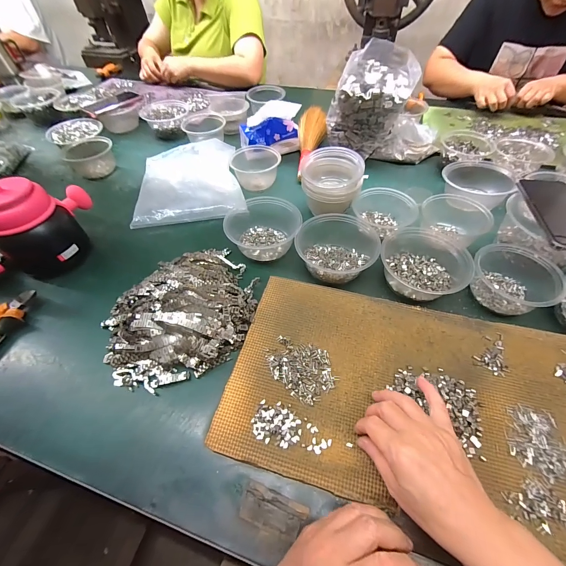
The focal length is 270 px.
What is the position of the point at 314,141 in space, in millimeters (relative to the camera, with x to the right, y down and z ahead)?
(80, -364, 702)

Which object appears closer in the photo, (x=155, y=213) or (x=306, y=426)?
(x=306, y=426)

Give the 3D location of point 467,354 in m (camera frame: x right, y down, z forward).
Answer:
(0.256, 0.100, 0.379)

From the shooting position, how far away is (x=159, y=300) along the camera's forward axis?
0.39 meters

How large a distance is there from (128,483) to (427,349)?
0.41 m

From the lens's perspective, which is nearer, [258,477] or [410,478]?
[410,478]

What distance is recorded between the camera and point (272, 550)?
0.875 ft

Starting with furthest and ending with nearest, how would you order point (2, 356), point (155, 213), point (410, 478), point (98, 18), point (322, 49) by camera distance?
point (322, 49), point (98, 18), point (155, 213), point (2, 356), point (410, 478)

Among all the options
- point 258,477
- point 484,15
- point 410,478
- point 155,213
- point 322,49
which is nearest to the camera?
point 410,478

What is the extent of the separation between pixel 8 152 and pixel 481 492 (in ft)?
3.57

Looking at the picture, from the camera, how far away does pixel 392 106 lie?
60.5 cm

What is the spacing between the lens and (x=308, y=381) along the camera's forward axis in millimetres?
358

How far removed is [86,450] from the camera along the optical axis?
33.0cm

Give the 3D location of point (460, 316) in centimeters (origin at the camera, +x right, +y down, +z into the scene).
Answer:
(26.9, 5.1, 41.4)

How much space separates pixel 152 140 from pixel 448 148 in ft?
2.69

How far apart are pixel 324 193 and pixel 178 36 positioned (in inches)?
39.54

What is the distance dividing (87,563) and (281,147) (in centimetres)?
128.4

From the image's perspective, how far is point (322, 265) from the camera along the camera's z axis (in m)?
0.45

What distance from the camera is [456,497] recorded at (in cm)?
22.4

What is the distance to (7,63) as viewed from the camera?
2.978ft

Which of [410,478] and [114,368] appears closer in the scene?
[410,478]

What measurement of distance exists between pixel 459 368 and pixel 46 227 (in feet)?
2.17

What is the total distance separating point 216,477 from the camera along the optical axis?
1.007ft
